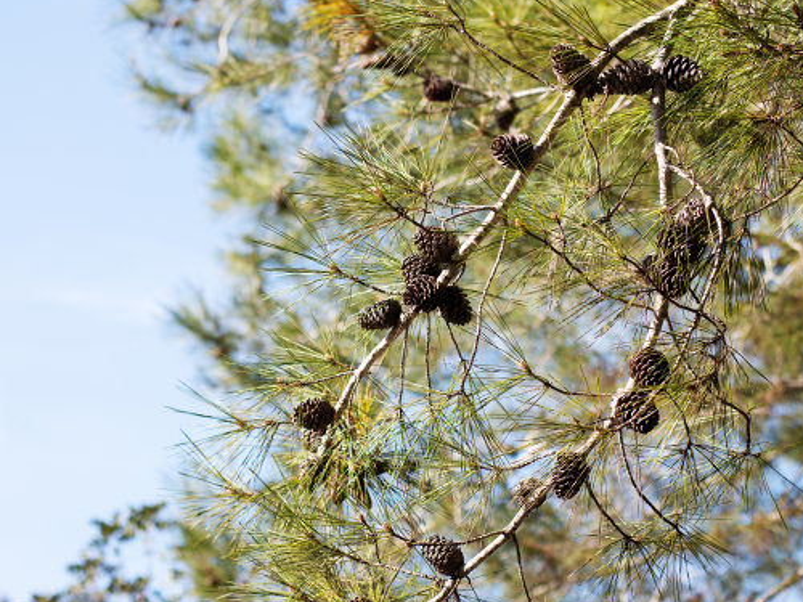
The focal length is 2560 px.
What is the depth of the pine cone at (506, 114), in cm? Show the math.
Edge pixels: (513, 97), (497, 128)
Physical size ≈ 5.8 cm
Size in pixels = sqrt((513 - 497)^2 + (128 - 97)^2) = 35 px
Distance from the camera = focal length * physical size / size in pixels = 2560 * 5.8 / 35 = 424.2 cm
